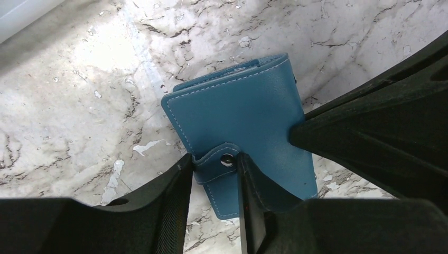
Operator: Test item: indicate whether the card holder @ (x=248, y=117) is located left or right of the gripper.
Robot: right
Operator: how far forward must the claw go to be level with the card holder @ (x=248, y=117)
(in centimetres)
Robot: 0.8 cm
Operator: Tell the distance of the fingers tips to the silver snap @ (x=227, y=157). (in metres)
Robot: 0.012 m
